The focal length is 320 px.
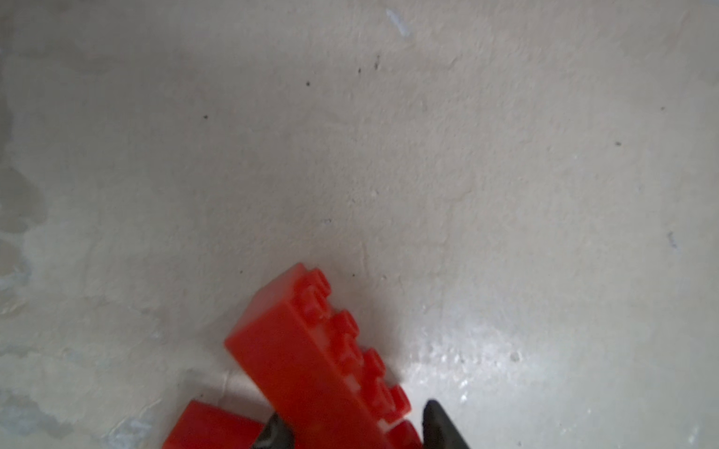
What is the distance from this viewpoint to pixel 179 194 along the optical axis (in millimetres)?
100

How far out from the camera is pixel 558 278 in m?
0.111

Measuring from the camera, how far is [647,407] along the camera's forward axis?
0.400ft

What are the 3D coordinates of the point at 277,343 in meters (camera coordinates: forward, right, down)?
(0.077, -0.020, 0.027)

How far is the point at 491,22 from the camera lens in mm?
97

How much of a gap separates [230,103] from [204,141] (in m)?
0.014

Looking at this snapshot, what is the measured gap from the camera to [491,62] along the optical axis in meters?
0.099

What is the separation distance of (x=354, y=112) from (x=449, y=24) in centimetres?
3.7

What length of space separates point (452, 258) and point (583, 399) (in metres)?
0.076

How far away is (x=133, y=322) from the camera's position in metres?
0.106

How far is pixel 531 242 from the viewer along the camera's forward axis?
0.357ft

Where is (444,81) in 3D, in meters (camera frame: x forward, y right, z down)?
(0.099, 0.026, -0.041)

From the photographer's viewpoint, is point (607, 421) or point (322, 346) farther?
point (607, 421)

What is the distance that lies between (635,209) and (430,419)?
0.097 metres

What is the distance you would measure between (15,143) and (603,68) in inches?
7.21

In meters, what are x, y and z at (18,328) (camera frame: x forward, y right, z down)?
(0.104, -0.115, 0.033)

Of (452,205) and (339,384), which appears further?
(452,205)

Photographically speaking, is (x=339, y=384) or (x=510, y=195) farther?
(x=510, y=195)

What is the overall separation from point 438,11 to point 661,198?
96 mm

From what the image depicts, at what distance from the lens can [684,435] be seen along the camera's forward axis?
125mm

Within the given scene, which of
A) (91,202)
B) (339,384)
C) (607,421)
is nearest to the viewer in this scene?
(339,384)

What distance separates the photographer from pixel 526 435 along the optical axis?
121 millimetres

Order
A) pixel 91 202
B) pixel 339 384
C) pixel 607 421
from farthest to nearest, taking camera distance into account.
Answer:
pixel 607 421, pixel 91 202, pixel 339 384
